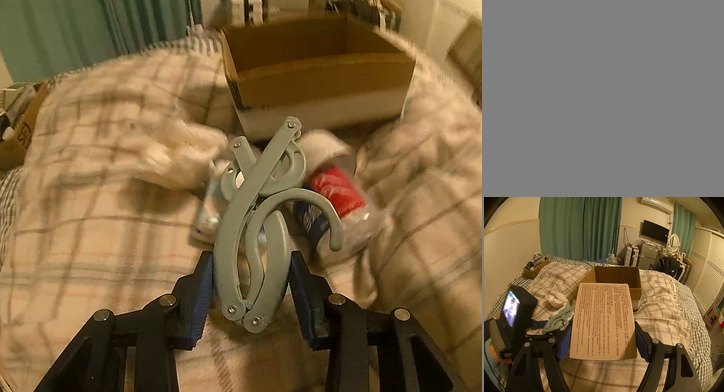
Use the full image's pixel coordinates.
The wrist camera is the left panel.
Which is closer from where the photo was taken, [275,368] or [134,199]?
[275,368]

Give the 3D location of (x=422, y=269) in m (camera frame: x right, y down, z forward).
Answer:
(0.121, 0.049, 0.109)

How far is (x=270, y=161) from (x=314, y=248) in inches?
3.16

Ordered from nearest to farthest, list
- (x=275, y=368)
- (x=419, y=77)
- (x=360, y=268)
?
(x=275, y=368)
(x=360, y=268)
(x=419, y=77)

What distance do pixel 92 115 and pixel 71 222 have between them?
0.181 meters

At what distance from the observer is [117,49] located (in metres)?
1.646

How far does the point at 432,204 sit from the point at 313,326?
0.492 feet

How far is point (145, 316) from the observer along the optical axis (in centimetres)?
6.8

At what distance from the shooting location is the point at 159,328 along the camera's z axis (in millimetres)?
63

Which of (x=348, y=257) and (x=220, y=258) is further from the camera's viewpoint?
(x=348, y=257)

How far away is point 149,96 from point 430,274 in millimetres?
356

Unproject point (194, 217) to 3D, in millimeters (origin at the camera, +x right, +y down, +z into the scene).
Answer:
(-35, 16, 167)

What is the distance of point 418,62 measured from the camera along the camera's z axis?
11.42 inches

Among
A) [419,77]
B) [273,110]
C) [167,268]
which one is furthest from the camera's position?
[419,77]

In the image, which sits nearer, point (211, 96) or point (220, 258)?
point (220, 258)

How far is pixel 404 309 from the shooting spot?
2.43 inches

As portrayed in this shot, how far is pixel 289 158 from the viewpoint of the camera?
133 millimetres

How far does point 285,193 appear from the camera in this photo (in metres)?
0.123

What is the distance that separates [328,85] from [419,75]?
0.290m

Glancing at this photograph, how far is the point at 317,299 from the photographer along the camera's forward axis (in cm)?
7.7

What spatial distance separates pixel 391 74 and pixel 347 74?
0.196ft

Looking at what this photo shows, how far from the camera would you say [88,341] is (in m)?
0.052

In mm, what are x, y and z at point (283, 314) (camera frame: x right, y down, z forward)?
(24, 68, 117)
